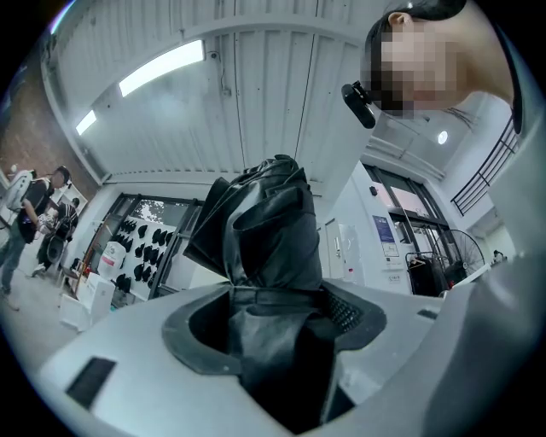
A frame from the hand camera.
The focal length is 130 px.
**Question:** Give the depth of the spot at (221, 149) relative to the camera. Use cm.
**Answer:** about 166.9 centimeters

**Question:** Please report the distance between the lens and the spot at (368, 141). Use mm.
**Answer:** about 1097 millimeters

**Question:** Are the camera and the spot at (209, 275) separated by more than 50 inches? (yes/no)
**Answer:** no

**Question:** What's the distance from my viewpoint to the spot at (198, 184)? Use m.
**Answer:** about 1.928 meters

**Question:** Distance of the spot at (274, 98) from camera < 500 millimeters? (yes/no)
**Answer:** no

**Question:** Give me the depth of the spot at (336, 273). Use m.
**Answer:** about 0.687 meters

